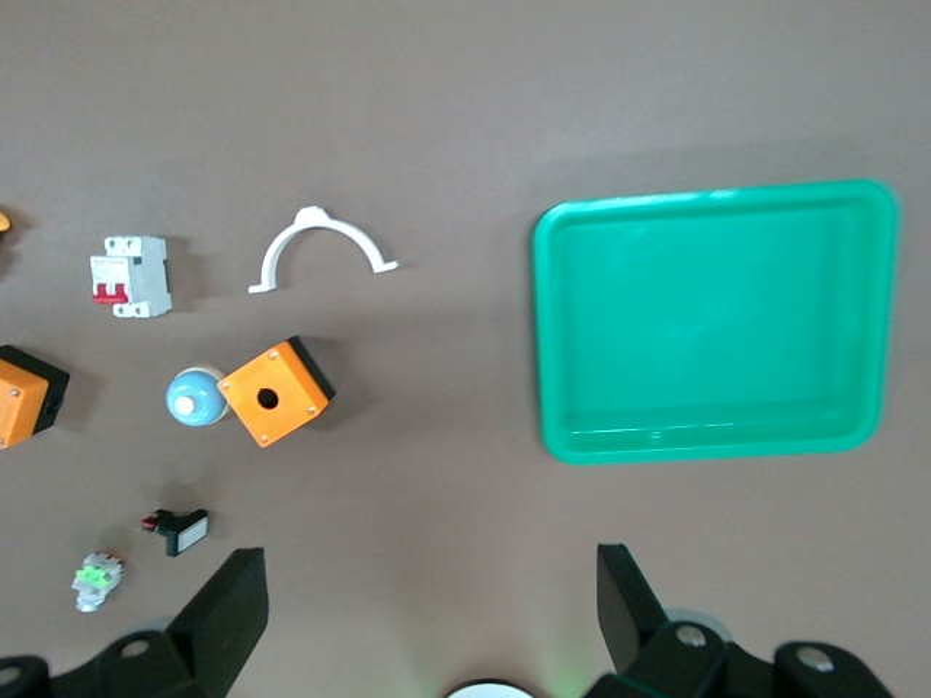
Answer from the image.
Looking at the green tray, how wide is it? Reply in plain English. The width across the green tray works out to 336 mm.
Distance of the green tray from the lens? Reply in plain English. The camera is separated from the green tray by 563 mm.
